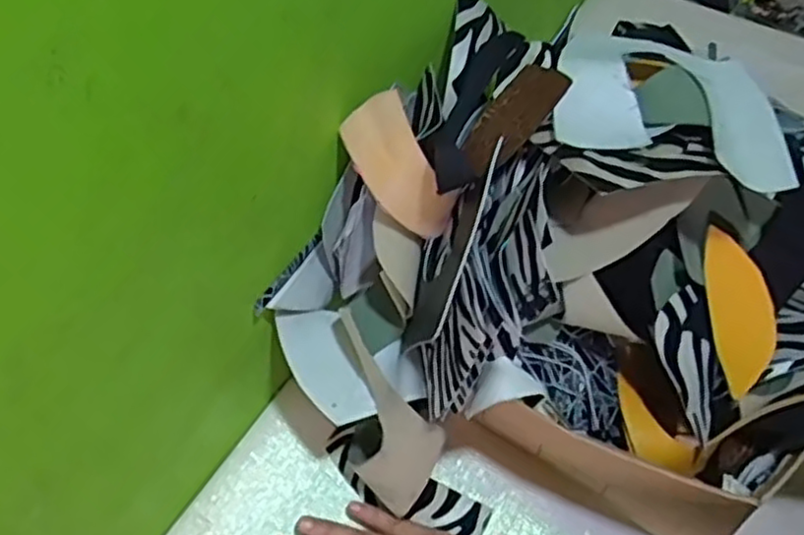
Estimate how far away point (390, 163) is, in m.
0.448
